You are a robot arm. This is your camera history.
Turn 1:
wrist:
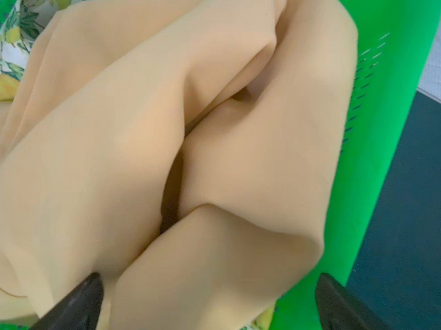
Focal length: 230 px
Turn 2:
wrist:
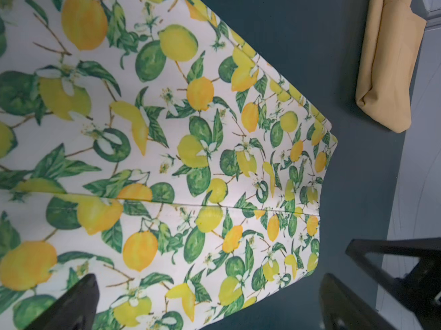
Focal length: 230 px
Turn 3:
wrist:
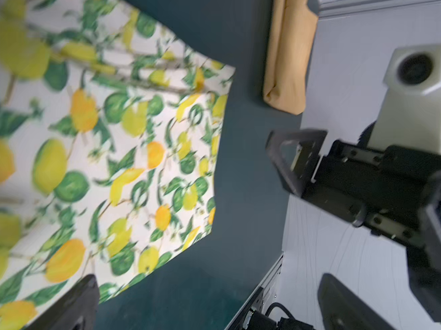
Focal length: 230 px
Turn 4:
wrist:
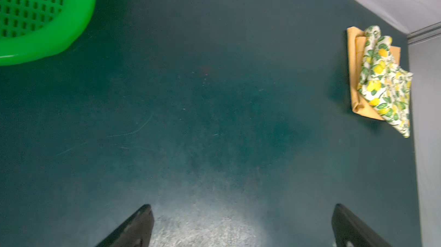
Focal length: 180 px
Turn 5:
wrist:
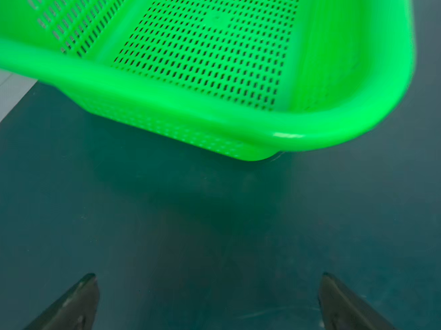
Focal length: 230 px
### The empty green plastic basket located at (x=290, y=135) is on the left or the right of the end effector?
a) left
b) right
b

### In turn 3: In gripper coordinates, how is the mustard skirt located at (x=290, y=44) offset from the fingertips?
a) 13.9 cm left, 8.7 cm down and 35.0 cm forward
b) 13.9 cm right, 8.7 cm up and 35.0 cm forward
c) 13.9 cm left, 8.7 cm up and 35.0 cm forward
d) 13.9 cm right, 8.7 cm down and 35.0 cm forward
b

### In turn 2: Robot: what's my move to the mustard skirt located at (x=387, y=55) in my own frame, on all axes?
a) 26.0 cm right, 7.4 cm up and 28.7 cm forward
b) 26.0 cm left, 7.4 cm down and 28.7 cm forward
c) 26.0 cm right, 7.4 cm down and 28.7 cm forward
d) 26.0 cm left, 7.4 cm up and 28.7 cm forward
a

